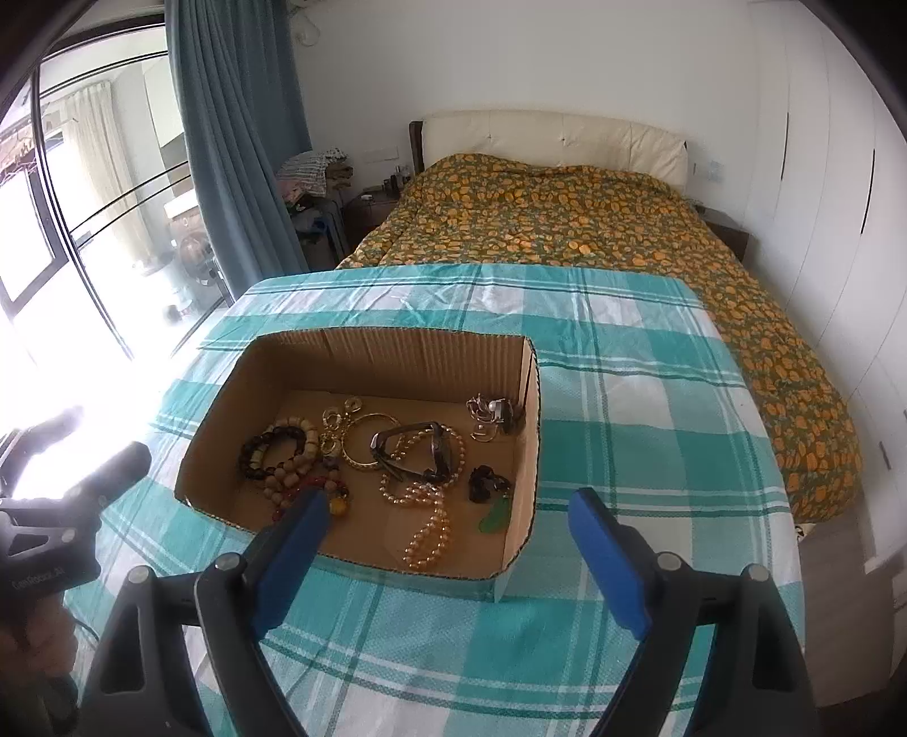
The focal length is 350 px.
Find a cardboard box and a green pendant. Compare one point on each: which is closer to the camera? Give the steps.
Cardboard box: pixel (414, 375), depth ≈ 33.9 cm
Green pendant: pixel (496, 520), depth ≈ 26.5 cm
Compare the depths: 26.5 < 33.9
Answer: green pendant
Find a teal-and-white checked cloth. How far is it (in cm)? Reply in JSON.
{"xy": [650, 415], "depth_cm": 31.9}
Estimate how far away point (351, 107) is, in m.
1.677
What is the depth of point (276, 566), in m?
0.077
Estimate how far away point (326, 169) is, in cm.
179.9
